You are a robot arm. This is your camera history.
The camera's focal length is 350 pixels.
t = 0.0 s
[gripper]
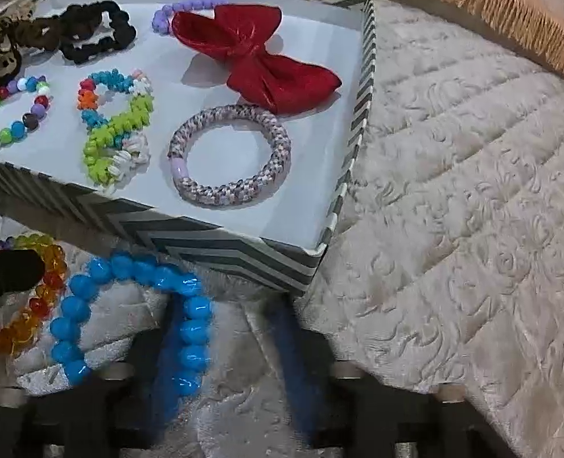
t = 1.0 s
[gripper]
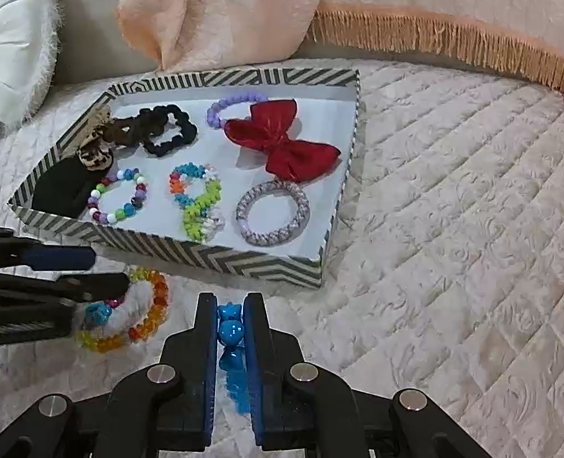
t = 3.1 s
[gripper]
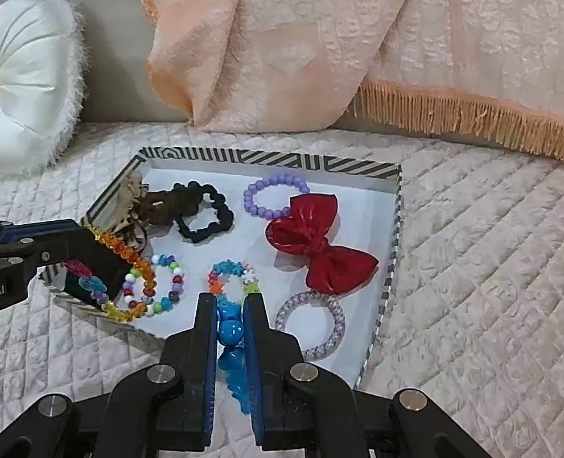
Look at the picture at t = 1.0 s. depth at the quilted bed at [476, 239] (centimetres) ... 23
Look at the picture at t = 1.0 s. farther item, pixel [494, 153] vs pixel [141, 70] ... pixel [141, 70]
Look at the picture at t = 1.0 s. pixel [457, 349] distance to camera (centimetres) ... 18
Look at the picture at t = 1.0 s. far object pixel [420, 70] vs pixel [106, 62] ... pixel [106, 62]
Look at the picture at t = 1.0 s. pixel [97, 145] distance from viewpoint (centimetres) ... 30
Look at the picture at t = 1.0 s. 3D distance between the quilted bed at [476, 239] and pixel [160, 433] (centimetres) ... 24
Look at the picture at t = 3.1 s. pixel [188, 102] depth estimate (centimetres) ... 51
